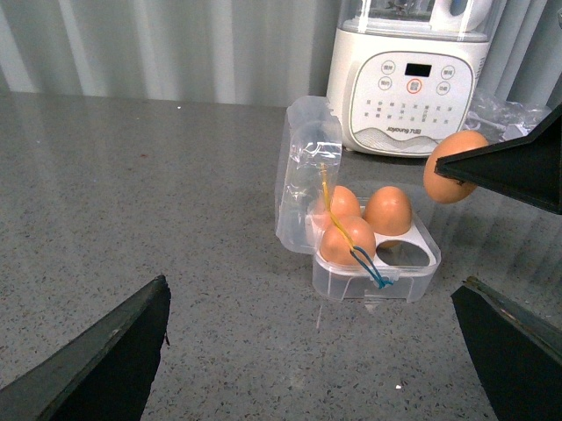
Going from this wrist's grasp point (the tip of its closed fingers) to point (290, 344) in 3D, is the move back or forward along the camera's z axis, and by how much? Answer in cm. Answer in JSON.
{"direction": "forward", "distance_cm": 14.4}

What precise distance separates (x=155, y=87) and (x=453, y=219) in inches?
24.98

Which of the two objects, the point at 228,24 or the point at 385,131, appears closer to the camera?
the point at 385,131

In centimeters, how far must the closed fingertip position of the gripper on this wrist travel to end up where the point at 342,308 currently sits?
18.6

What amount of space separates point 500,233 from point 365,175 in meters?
0.18

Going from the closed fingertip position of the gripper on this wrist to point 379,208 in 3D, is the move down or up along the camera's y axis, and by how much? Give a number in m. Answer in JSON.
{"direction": "up", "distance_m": 0.028}

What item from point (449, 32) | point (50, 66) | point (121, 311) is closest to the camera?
point (121, 311)

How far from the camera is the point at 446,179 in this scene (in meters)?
0.25

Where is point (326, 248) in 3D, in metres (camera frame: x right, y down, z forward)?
(0.035, 0.025, 0.268)

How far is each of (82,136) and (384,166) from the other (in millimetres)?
471

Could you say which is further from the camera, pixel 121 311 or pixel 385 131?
pixel 385 131

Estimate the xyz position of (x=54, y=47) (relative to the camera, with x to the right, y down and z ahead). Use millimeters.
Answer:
(-451, -337, 693)

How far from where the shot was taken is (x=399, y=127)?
1.578 ft

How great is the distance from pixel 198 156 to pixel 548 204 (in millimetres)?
422

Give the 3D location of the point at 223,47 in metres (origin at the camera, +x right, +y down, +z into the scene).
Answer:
(-0.114, -0.337, 0.696)

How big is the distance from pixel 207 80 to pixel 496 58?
57.0cm

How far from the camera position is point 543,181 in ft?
0.66

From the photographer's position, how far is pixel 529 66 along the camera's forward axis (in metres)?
0.69

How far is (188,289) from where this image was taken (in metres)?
0.28

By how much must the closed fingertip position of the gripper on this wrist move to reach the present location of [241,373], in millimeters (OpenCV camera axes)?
(-35, 80, 124)

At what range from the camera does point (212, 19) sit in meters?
0.67

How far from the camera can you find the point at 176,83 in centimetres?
73.3

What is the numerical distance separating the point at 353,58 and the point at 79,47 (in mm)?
564

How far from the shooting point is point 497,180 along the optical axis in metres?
0.22

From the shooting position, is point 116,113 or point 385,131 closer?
point 385,131

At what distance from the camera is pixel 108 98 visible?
2.419ft

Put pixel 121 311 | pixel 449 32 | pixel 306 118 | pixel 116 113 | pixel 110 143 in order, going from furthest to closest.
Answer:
pixel 116 113 > pixel 110 143 > pixel 449 32 > pixel 306 118 > pixel 121 311
